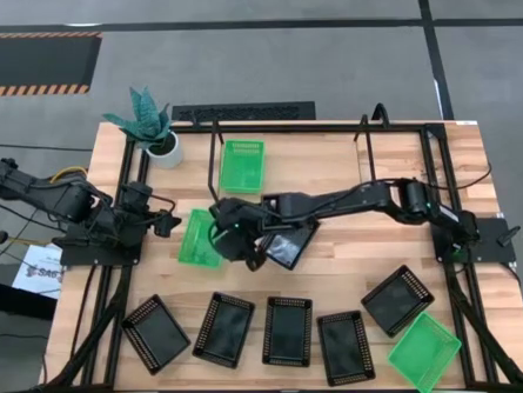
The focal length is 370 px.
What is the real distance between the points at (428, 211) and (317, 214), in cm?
21.3
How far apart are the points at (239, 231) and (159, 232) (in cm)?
17.1
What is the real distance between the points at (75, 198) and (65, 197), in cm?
2.1
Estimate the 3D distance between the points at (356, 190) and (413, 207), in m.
0.115
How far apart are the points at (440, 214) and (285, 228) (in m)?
0.331
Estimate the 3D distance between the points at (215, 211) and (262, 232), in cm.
12.1
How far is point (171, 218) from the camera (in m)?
0.807
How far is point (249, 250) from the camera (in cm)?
87.7
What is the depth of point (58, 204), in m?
0.705
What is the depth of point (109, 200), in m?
0.741
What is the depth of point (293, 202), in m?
0.752
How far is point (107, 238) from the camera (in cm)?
89.9
